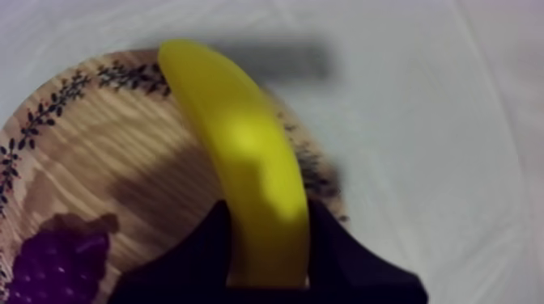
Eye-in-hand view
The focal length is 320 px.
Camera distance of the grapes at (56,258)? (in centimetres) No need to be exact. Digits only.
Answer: 15
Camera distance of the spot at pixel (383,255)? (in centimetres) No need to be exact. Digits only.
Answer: 25
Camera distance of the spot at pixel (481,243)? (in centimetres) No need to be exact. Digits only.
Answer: 28
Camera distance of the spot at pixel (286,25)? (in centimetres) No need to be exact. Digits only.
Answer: 23
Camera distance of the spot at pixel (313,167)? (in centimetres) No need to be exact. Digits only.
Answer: 22
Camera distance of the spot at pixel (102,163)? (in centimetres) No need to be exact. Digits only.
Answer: 20
